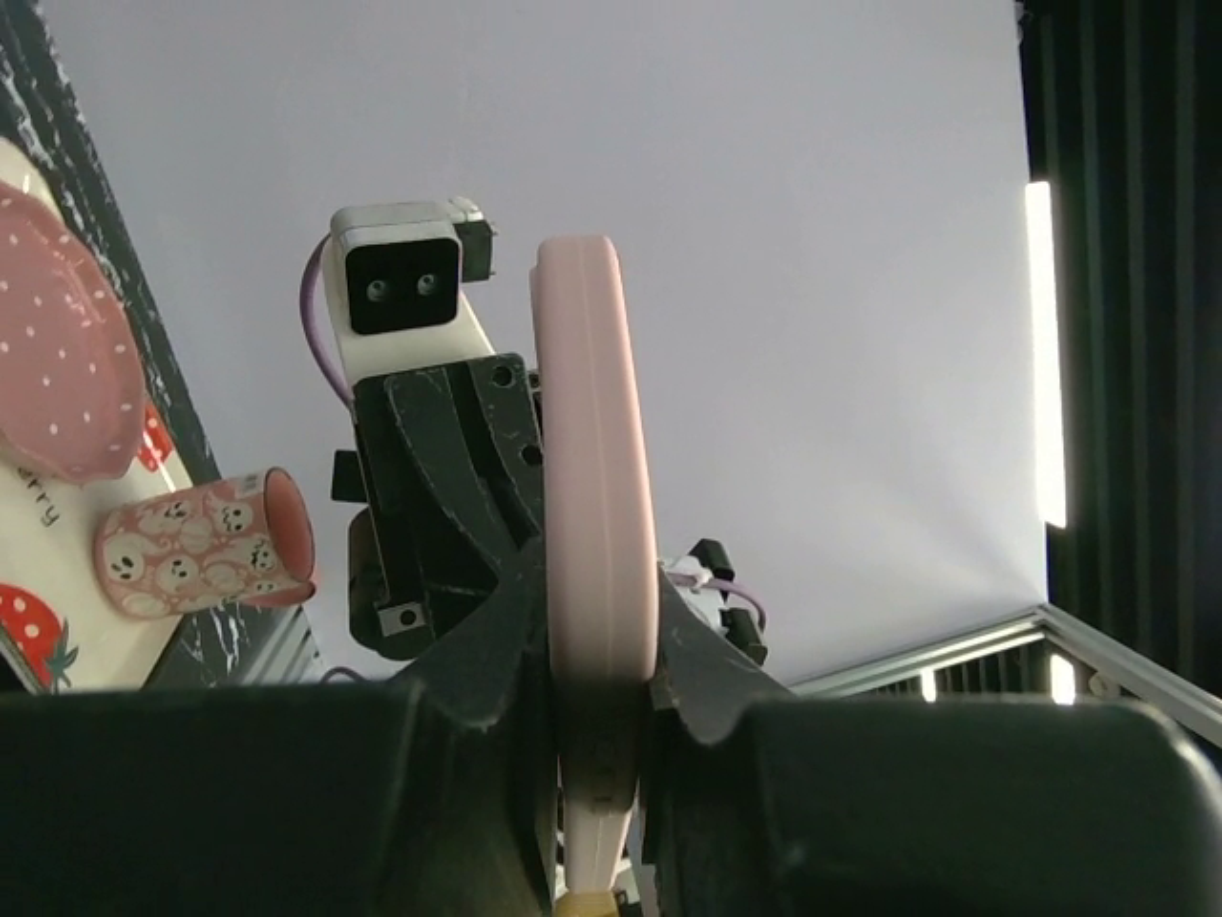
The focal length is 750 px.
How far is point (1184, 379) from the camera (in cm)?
193.2
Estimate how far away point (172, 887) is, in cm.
3.0
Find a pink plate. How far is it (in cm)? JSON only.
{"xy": [69, 362], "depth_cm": 50.3}
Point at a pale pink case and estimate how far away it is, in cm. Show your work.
Pixel: (596, 472)
Edge pixels: (547, 566), (656, 560)
Size in the image = √((656 - 547)² + (566 - 560)²) = 109 px
Real size ≈ 1.2 cm
Distance = focal length · real size / size in the image = 750 · 1.2 / 109 = 8.3 cm
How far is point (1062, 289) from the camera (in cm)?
226.7
